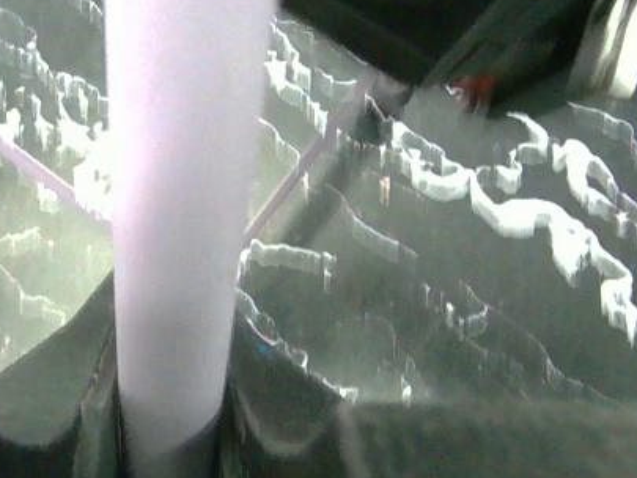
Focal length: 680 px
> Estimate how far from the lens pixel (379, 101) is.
roughly 362 mm
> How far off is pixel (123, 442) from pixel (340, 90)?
roughly 292 mm
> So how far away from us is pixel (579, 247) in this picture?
roughly 358 mm
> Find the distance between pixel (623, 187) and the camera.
roughly 376 mm
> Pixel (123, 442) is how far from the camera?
roughly 89 mm
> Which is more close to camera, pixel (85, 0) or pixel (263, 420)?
pixel (263, 420)
